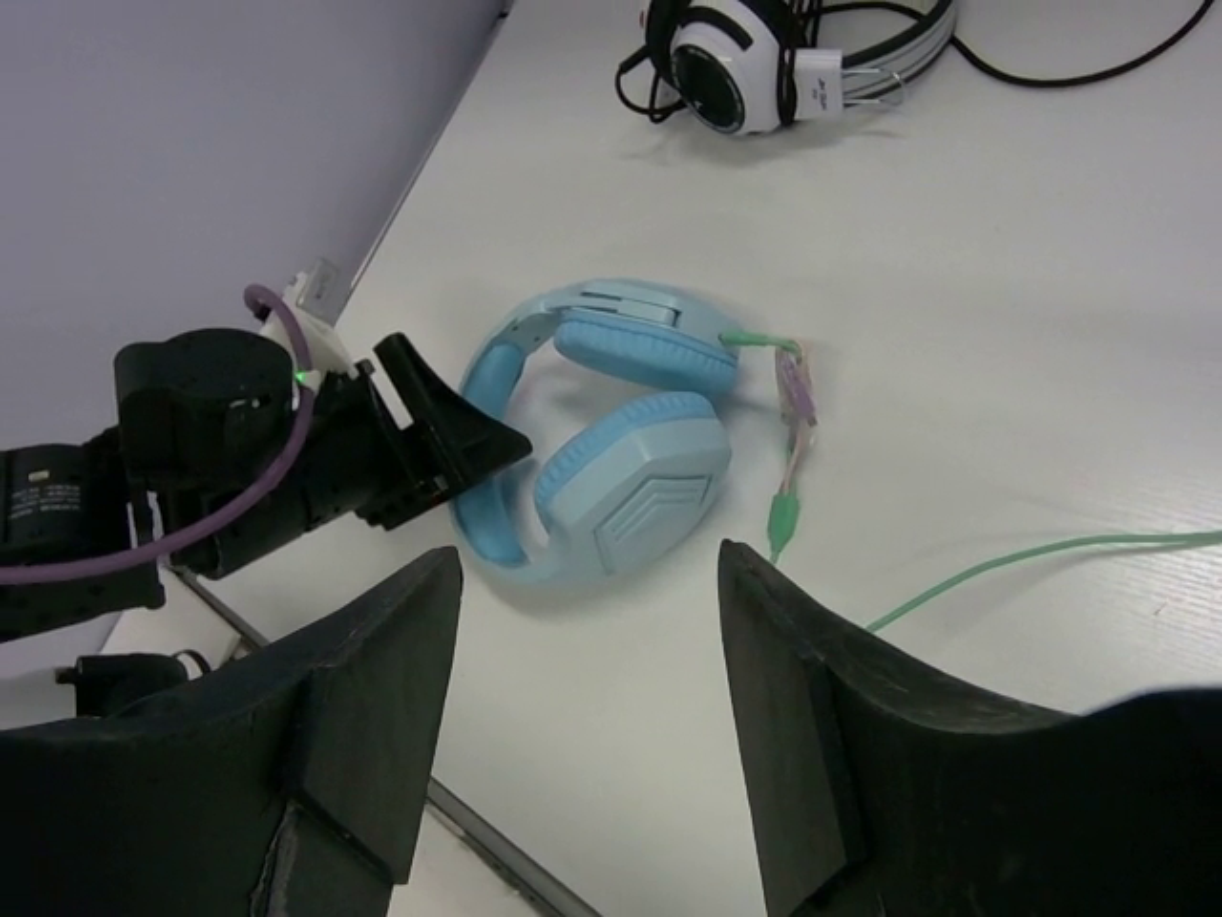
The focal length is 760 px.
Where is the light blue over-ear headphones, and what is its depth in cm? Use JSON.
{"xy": [631, 486], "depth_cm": 36.4}
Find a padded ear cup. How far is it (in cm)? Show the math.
Position in the image: (625, 348)
Endpoints: (558, 329), (735, 379)
Span in pixels = sqrt((735 - 558)^2 + (379 - 329)^2) = 184 px
Physical span ≈ 10.3 cm
Distance = focal length * physical span / span in pixels = 760 * 10.3 / 184 = 42.5 cm
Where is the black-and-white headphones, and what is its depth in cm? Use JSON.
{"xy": [739, 62], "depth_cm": 46.3}
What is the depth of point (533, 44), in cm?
73.2
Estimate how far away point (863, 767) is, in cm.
6.3
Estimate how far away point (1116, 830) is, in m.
0.037
